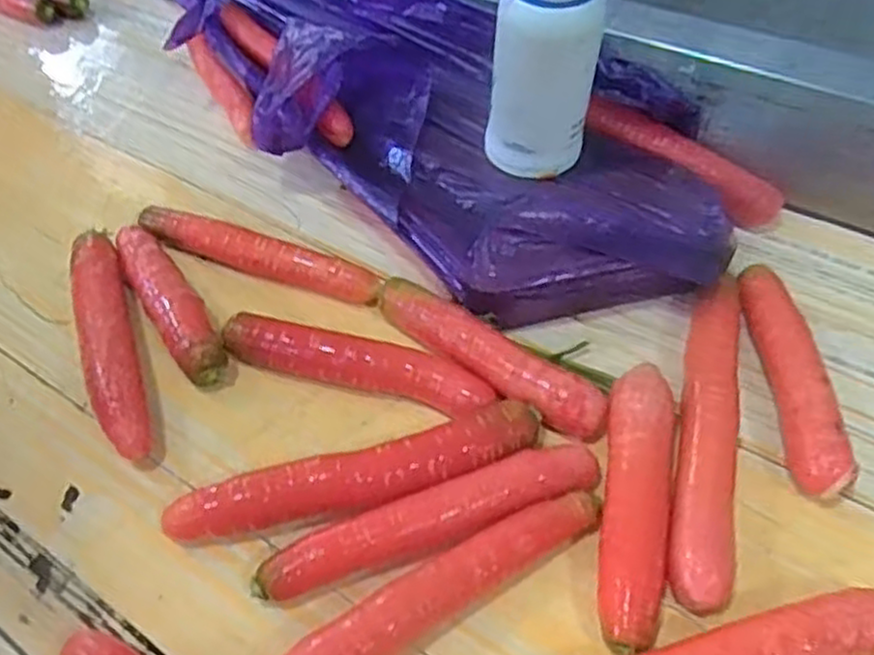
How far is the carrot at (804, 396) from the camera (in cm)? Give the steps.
Edge pixels: (762, 264), (829, 497)
Real size ≈ 17.4 cm
Size in pixels = √((829 − 762)² + (497 − 264)²) = 242 px
Focal length ≈ 770 px
Distance from the camera = focal length × real size / size in pixels = 770 × 17.4 / 242 = 55.4 cm
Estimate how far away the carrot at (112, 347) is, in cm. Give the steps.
Edge pixels: (88, 230), (137, 463)
Real size ≈ 19.5 cm
Size in pixels = √((137 − 88)² + (463 − 230)²) = 238 px
Distance from the camera = focal length × real size / size in pixels = 770 × 19.5 / 238 = 63.1 cm
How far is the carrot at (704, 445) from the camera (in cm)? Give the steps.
Edge pixels: (710, 288), (699, 615)
Real size ≈ 22.6 cm
Size in pixels = √((710 − 699)² + (615 − 288)²) = 327 px
Distance from the camera = focal length × real size / size in pixels = 770 × 22.6 / 327 = 53.2 cm
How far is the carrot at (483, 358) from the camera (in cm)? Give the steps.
Edge pixels: (381, 296), (604, 424)
Real size ≈ 19.6 cm
Size in pixels = √((604 − 381)² + (424 − 296)²) = 257 px
Distance from the camera = focal length × real size / size in pixels = 770 × 19.6 / 257 = 58.7 cm
